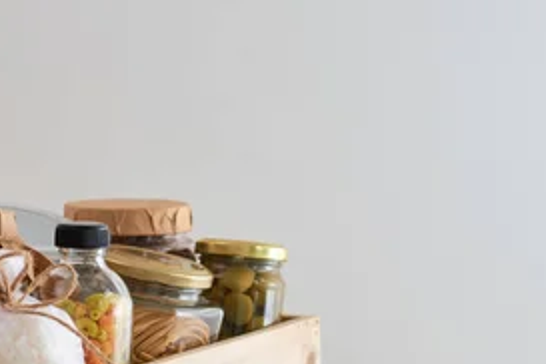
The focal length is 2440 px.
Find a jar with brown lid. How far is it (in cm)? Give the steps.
Pixel: (141, 223)
Endpoints: (67, 207), (193, 239)
Apparent size = sqrt((193 - 67)^2 + (239 - 207)^2) = 130 px
Real size: about 9.2 cm
Depth = focal length * real size / apparent size = 2440 * 9.2 / 130 = 172.7 cm
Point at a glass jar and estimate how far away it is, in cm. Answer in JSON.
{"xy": [97, 299], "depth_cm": 159.3}
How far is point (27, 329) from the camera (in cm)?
153.2
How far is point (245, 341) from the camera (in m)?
1.702
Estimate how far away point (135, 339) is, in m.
1.669
